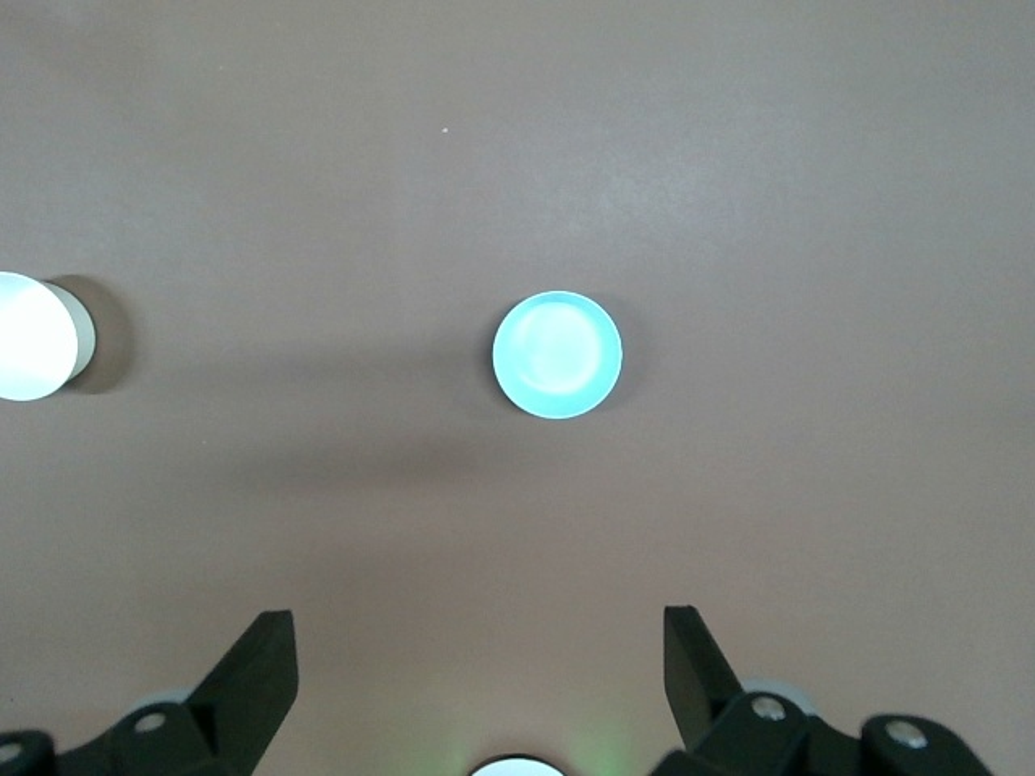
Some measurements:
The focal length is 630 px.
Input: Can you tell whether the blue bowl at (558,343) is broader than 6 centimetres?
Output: Yes
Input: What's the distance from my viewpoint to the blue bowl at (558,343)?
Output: Its depth is about 61.2 centimetres.
